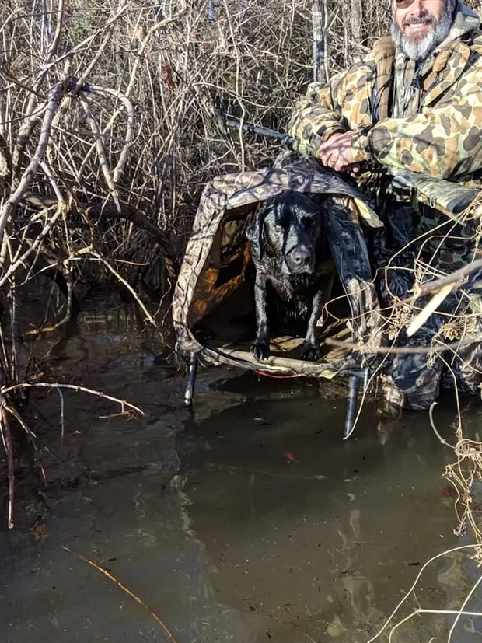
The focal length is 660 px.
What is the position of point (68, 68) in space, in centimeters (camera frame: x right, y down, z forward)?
(-69, -102, 265)

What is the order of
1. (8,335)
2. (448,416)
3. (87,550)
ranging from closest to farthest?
(87,550) → (448,416) → (8,335)

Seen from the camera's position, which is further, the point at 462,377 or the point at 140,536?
the point at 462,377

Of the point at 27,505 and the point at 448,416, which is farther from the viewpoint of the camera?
the point at 448,416

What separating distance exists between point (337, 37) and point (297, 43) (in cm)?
44

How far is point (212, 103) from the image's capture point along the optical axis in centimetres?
499

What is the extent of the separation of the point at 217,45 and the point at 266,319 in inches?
92.3

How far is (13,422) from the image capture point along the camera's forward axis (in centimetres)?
332

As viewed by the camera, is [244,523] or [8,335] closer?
[244,523]

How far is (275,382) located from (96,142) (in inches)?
71.1

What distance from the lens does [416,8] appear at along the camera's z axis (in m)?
3.84

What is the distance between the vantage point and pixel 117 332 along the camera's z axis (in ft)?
15.6

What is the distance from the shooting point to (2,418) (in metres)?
2.44

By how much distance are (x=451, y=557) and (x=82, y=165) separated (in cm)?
282

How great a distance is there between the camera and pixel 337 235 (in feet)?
11.0

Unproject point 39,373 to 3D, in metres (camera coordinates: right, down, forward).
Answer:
(-1.01, 0.26, 3.30)

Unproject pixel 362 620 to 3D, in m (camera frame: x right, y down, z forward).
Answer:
(0.39, 0.97, 2.11)

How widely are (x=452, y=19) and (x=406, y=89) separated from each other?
461 millimetres

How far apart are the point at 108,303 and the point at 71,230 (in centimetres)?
85

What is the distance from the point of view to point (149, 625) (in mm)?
2106

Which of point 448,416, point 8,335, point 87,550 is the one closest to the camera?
point 87,550

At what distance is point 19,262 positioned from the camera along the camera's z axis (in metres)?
2.78

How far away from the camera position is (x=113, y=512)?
2668 mm
